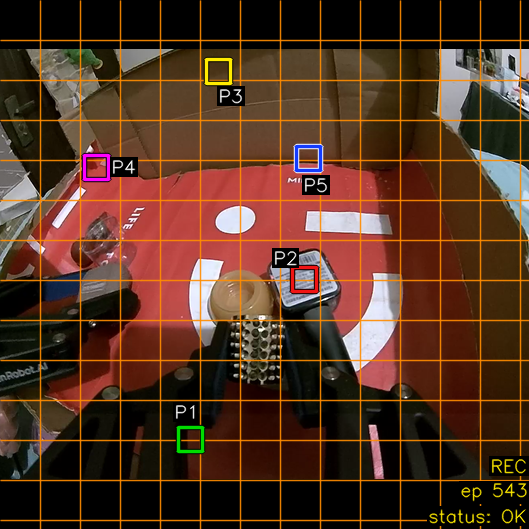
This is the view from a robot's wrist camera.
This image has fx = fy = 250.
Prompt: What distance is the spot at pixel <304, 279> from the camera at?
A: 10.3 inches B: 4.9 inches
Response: B: 4.9 inches

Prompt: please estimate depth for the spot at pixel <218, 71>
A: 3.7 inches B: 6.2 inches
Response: B: 6.2 inches

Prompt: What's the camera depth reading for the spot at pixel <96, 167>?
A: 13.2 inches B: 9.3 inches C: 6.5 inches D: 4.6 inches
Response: B: 9.3 inches

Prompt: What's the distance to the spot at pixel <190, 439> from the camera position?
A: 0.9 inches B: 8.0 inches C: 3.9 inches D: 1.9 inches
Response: C: 3.9 inches

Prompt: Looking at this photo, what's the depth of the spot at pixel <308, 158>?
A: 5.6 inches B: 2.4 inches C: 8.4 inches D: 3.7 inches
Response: C: 8.4 inches

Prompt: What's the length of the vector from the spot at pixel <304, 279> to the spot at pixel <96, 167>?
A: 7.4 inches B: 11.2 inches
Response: B: 11.2 inches

